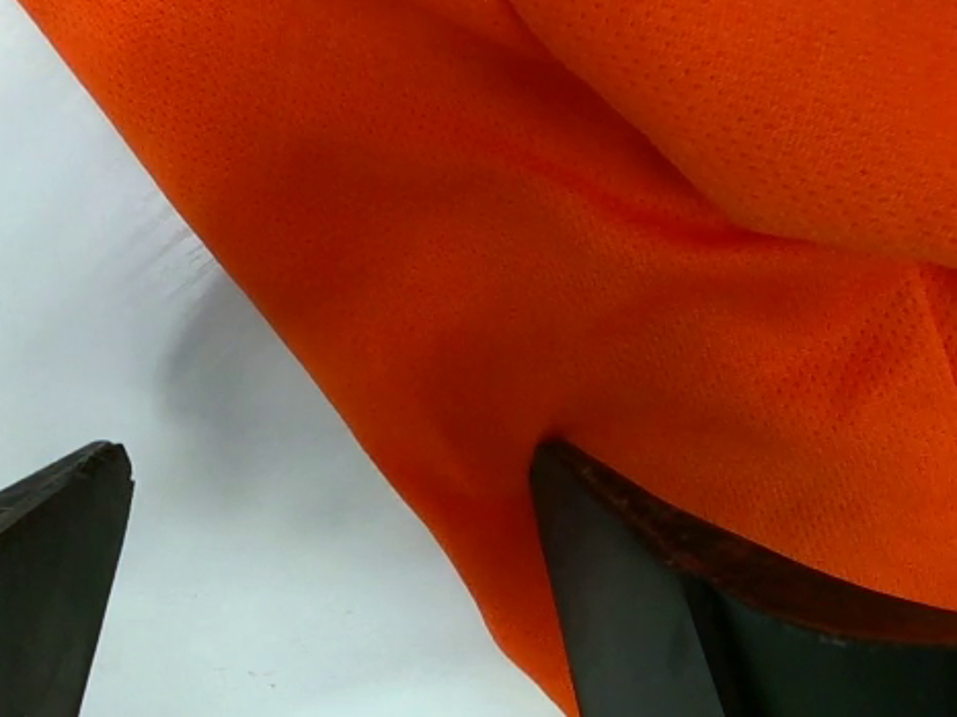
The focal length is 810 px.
Robot, is the orange cloth at (x=615, y=159) under 1.8 inches from your finger tips?
[A] Yes [B] No
-> [B] No
